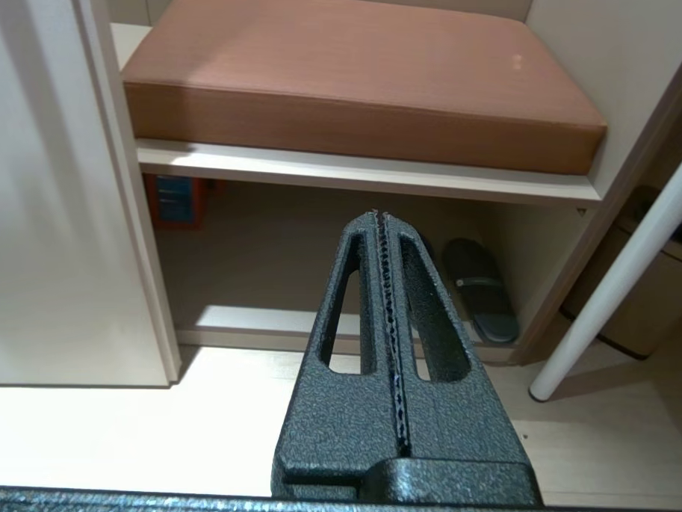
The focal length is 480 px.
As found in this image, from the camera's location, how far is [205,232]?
1.091m

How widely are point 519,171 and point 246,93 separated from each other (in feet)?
1.382

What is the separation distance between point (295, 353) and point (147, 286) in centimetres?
35.7

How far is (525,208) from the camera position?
0.948 m

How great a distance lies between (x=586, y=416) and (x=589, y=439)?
0.156ft

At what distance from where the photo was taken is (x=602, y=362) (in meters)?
1.028

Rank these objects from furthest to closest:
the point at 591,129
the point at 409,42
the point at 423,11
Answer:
1. the point at 423,11
2. the point at 409,42
3. the point at 591,129

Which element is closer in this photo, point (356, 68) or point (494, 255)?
point (356, 68)

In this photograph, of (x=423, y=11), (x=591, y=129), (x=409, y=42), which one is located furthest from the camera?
(x=423, y=11)

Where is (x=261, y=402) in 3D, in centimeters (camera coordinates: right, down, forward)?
(-14.8, 27.0, 88.5)

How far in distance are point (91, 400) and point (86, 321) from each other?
0.626 feet

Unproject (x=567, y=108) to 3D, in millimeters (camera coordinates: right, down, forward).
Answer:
(330, -215, 706)

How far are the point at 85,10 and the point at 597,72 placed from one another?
70.0 cm

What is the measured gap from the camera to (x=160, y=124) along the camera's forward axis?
680 millimetres

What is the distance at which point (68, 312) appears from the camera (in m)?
0.724

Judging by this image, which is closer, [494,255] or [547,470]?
[547,470]

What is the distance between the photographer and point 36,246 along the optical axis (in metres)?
0.631

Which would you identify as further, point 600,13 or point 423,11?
point 423,11

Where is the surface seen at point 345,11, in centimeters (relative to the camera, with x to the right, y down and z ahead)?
(0.8, -46.1, 90.5)

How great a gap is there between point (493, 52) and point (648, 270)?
0.511m

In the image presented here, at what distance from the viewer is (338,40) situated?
2.607 feet

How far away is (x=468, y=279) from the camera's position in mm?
1023

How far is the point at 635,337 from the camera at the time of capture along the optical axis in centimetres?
102.1
